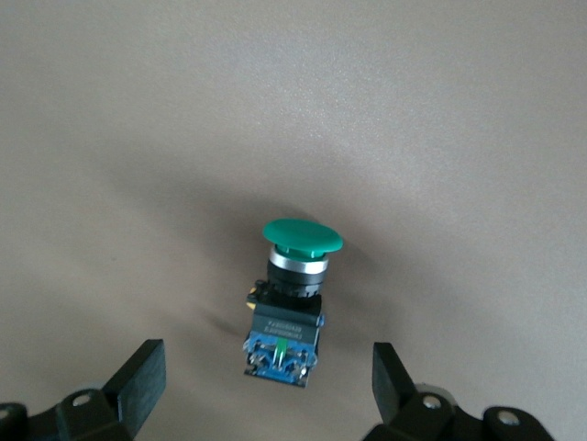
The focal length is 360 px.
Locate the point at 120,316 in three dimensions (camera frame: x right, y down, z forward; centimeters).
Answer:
(-10.5, 5.7, 21.2)

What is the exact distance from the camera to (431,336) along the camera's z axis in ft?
0.652

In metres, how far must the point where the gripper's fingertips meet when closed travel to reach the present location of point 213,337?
0.060

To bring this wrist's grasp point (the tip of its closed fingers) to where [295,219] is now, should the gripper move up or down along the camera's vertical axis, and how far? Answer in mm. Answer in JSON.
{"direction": "up", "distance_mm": 61}

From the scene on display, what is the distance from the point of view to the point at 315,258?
168 millimetres

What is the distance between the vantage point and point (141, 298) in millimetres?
209

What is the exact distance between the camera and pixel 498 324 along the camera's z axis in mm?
194

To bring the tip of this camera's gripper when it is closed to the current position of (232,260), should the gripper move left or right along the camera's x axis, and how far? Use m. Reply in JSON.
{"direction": "left", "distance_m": 0.025}

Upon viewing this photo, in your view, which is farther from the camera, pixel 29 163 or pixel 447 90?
pixel 29 163

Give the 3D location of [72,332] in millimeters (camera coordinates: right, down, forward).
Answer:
(-137, 68, 217)

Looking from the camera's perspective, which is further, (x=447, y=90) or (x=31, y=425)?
(x=447, y=90)

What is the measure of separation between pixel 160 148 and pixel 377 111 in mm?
117

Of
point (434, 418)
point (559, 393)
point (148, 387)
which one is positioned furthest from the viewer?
point (559, 393)

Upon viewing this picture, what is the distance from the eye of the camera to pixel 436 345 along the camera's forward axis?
19.9cm

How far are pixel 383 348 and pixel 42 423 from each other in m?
0.115

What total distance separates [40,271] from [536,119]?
11.32 inches

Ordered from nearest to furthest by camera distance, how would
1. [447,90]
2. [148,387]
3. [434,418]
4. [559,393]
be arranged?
[434,418], [148,387], [447,90], [559,393]

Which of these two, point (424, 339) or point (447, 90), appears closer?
point (447, 90)

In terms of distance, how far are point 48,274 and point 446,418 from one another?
8.80 inches

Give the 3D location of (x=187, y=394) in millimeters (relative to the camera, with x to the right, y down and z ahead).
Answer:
(-67, 107, 218)

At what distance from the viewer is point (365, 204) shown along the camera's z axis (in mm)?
189

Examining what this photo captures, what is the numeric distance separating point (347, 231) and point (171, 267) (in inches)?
4.04

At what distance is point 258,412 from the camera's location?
0.708ft

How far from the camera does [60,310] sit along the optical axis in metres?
0.215

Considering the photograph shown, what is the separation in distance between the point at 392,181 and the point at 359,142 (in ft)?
0.086

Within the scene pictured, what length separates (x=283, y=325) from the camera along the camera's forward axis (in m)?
0.171

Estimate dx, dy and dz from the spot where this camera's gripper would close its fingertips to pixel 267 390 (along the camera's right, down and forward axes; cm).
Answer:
(-0.6, 4.2, 4.9)
